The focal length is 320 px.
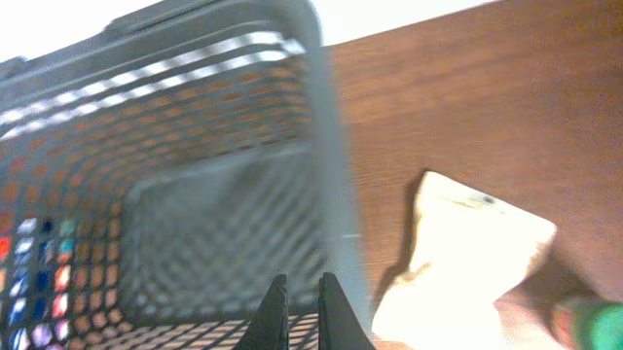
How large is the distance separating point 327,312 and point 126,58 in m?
0.300

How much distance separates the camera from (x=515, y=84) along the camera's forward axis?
0.429m

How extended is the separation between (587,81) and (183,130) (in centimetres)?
52.6

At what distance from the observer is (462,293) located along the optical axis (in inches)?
13.74

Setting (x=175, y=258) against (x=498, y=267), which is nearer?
(x=498, y=267)

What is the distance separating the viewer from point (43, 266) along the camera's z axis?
1.367ft

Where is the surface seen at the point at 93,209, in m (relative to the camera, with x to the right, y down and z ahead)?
(-0.336, 0.056, 0.490)

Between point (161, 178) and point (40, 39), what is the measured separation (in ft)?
0.825

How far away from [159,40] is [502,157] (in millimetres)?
417

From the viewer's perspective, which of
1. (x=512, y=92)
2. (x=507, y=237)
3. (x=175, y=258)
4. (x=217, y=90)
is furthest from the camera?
(x=175, y=258)

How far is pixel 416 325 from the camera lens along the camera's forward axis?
36.8cm

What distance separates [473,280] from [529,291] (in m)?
0.079

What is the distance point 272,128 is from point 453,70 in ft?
0.908

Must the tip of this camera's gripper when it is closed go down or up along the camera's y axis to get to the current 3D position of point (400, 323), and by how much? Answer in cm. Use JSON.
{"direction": "down", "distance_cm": 14.5}

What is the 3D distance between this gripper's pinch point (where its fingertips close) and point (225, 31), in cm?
23.7

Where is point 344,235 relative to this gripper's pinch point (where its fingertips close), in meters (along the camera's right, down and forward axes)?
(0.018, -0.003, 0.068)

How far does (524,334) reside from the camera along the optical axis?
14.05 inches

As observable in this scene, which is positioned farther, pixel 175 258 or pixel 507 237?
pixel 175 258

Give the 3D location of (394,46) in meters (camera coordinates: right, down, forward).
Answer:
(0.135, -0.200, 0.493)

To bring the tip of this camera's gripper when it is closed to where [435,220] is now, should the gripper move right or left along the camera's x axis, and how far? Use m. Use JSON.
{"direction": "right", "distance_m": 0.153}

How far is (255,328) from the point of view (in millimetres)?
63

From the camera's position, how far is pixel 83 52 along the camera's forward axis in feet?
0.898

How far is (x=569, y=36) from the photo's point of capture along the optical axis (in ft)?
1.397

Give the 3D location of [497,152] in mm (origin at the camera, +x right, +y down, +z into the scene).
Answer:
(249, -29, 413)

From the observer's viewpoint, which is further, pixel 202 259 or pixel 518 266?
pixel 202 259

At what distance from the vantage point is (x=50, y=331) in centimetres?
39.5

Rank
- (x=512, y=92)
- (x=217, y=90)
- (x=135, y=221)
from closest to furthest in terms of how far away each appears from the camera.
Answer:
1. (x=217, y=90)
2. (x=512, y=92)
3. (x=135, y=221)
